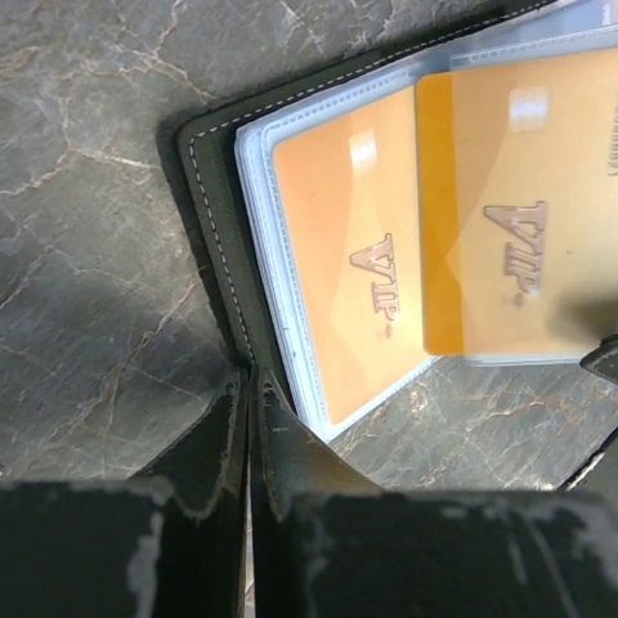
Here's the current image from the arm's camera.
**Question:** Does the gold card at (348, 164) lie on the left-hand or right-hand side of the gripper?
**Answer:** Should be right.

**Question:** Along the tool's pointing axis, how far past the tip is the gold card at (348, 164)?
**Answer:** About 0.03 meters.

